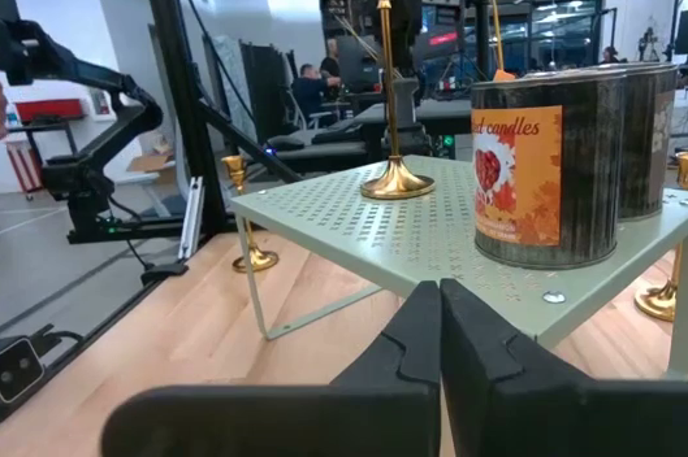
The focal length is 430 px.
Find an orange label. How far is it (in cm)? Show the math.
Position in the image: (515, 133)
Endpoints: (516, 109), (516, 242)
Apparent size = 242 - 109 = 133 px
True size ≈ 6.3 cm
Distance = focal length · true size / apparent size = 430 · 6.3 / 133 = 20.4 cm
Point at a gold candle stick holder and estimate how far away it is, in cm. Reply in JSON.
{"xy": [654, 299], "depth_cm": 43.8}
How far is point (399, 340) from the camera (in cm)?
7.2
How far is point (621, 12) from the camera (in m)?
3.761
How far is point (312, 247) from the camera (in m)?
0.278
